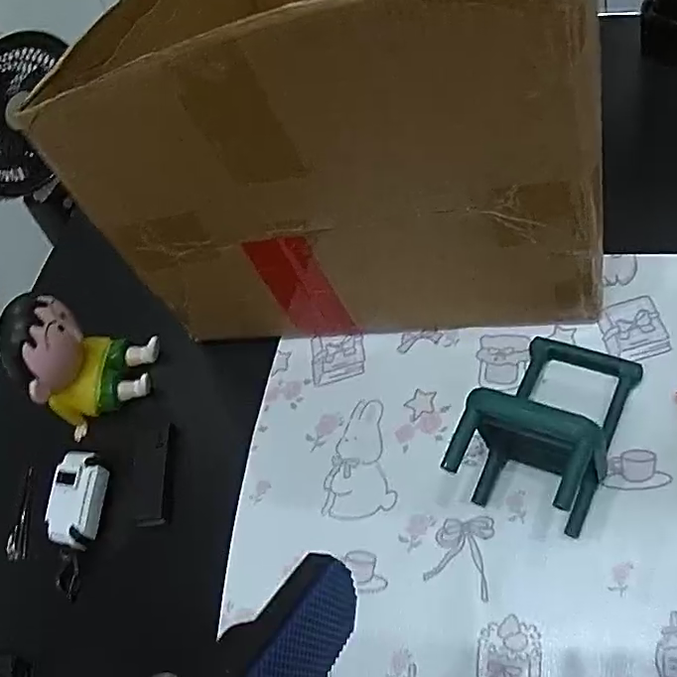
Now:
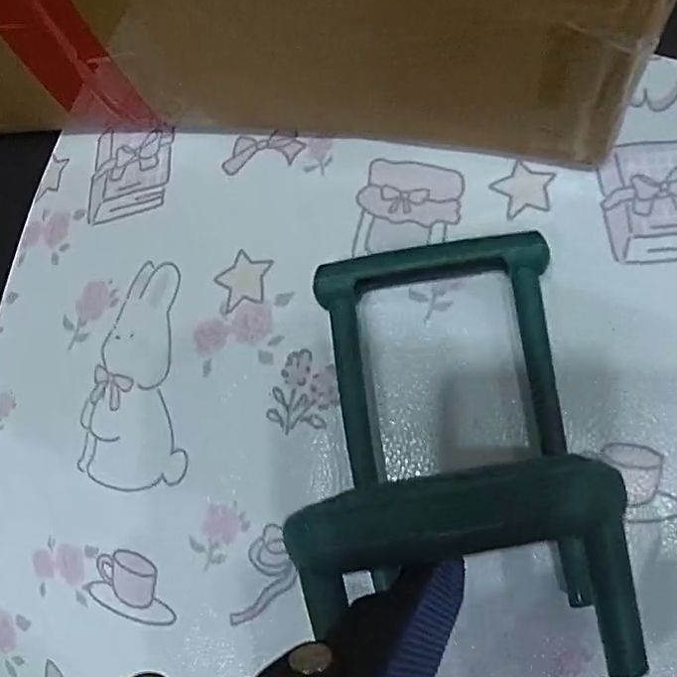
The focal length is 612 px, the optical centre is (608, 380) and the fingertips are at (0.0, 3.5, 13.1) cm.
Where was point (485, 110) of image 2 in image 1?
[533, 301]
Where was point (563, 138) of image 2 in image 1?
[574, 309]
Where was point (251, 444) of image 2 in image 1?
[433, 481]
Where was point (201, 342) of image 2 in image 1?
[400, 436]
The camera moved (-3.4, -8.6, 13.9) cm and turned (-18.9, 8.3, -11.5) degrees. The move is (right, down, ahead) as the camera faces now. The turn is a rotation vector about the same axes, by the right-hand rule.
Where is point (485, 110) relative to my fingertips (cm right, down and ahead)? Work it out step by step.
Match in image 1: (533, 301)
Lens distortion: too large to triangulate
Depth by eye ≈ 14.4 cm
Right of the camera ≈ -3.2 cm
Down from the camera ≈ -6.9 cm
Offset = (right, down, depth) - fingertips = (-3.2, -6.9, 14.4) - (0.0, 3.5, 13.1) = (-3.2, -10.4, 1.3) cm
If I closed now, would that point be between the fingertips? no
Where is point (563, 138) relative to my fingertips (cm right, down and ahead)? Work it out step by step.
Match in image 1: (574, 309)
Lens distortion: too large to triangulate
Depth by eye ≈ 16.0 cm
Right of the camera ≈ -1.3 cm
Down from the camera ≈ -6.7 cm
Offset = (right, down, depth) - fingertips = (-1.3, -6.7, 16.0) - (0.0, 3.5, 13.1) = (-1.3, -10.2, 2.9) cm
If I closed now, would that point be between the fingertips? no
